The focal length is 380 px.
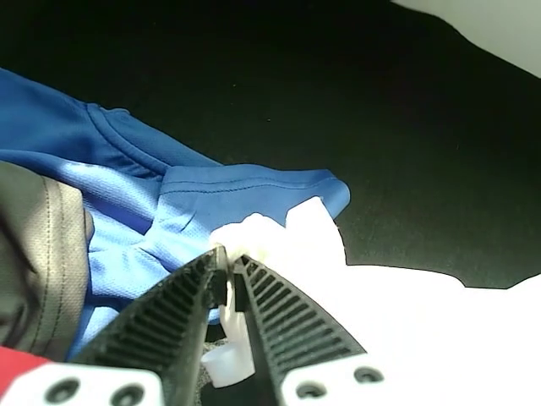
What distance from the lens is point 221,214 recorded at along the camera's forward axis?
0.215 m

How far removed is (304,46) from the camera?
28.5 cm

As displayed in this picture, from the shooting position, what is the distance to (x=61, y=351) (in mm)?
166

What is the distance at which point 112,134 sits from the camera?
224 millimetres

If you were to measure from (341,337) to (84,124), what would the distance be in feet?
0.642

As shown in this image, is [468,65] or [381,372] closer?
[381,372]

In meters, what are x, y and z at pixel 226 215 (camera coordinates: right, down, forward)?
(-0.020, 0.010, 0.216)

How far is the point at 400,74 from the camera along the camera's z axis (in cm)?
28.3

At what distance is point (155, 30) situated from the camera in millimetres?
278

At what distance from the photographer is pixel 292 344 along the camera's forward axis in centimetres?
8.8

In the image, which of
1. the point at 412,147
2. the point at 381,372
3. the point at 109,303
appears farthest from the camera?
the point at 412,147

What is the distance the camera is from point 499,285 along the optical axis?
226mm

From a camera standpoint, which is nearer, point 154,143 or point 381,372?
point 381,372

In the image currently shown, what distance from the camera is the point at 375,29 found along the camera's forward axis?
29.7cm

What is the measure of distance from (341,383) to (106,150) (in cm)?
19.3

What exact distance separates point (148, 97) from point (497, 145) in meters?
0.239

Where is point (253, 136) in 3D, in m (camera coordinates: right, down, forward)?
(-0.005, -0.040, 0.252)

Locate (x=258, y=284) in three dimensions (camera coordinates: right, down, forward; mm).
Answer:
(-1, 26, 113)

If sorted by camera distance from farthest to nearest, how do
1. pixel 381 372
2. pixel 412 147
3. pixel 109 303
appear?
pixel 412 147, pixel 109 303, pixel 381 372

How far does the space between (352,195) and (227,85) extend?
4.47 inches

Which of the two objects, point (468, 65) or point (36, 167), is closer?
point (36, 167)

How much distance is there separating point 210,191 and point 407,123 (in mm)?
147

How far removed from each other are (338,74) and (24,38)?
0.724 feet
